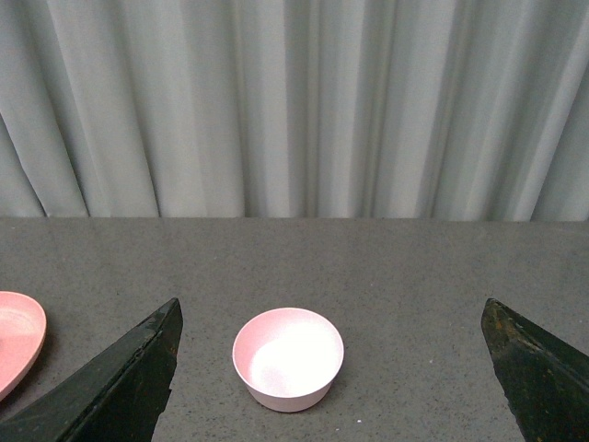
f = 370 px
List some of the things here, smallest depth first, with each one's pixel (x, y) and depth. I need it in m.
pink bowl: [288, 359], 0.437 m
pink plate: [22, 319], 0.486 m
gray curtain: [436, 109], 0.634 m

